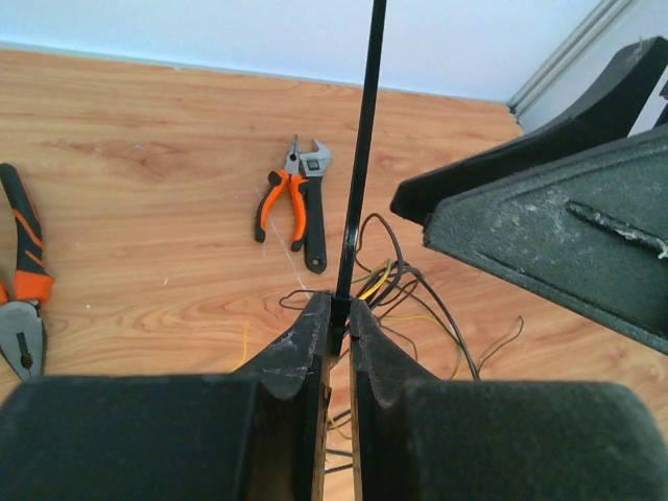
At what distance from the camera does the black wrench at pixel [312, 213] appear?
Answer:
About 472 millimetres.
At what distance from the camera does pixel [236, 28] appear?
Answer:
About 519 millimetres.
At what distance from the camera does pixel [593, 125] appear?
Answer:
About 152 millimetres.
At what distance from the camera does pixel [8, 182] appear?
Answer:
About 340 millimetres.
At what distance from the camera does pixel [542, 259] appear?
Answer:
About 105 millimetres.
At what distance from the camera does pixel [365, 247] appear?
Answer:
About 489 millimetres.
